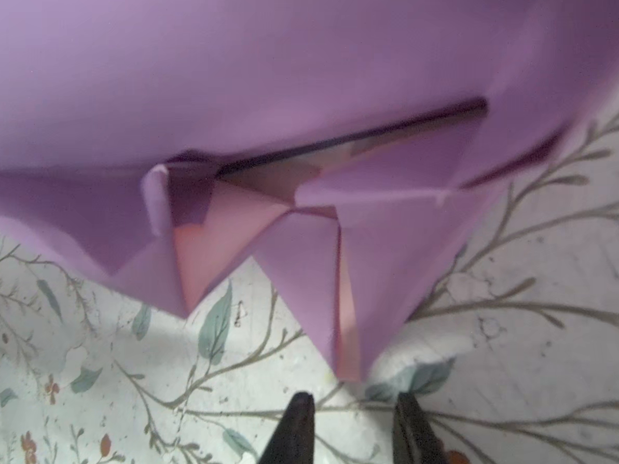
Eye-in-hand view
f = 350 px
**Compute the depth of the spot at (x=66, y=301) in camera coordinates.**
20.6 centimeters

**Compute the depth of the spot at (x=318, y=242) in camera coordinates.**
10.1 centimeters

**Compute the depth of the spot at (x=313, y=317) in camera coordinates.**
10.4 centimeters

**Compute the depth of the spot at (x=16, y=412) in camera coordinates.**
24.1 centimeters

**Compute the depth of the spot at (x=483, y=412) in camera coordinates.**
8.6 centimeters

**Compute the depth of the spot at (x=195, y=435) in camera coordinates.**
14.9 centimeters

